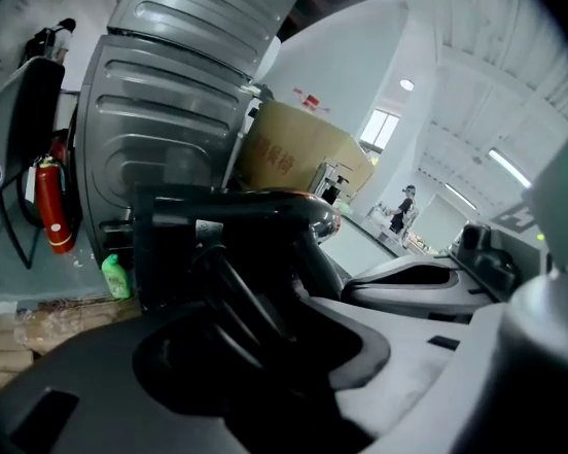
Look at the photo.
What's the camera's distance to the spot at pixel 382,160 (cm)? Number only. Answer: 150.3
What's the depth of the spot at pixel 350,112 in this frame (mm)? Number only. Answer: 922
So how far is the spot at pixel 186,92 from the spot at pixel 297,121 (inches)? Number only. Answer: 17.4
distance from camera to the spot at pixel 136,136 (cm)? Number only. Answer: 27.4
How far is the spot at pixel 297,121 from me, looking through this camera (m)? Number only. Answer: 0.586
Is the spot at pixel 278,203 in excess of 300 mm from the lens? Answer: no
